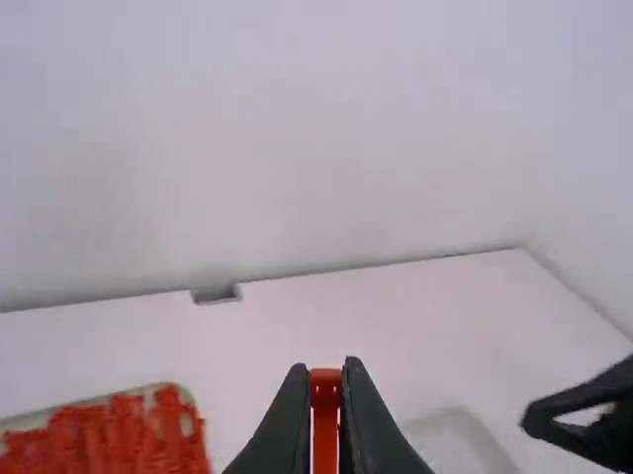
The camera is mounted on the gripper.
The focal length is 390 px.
[request] How much distance separates the camera from point (209, 267) in centimetres?
[reply] 54.6 centimeters
[request] Is it the case that point (585, 53) is closer to the camera than the shallow white dish at pixel (462, 434)? Write 1 for yes and 0 for no.
[reply] 0
[request] depth of point (553, 105)
(Unit: centimetres)
[reply] 67.9 centimeters
